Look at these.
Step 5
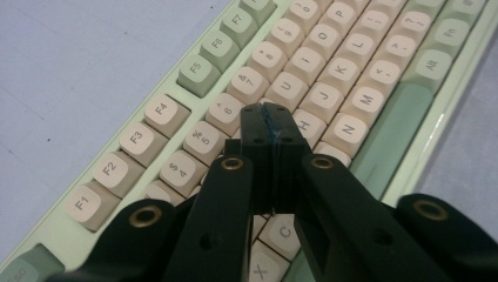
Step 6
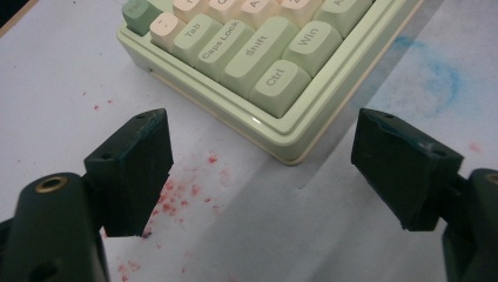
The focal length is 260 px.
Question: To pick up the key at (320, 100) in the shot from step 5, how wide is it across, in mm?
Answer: That'd be about 16 mm.

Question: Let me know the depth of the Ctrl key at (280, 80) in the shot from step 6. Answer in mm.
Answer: 104 mm.

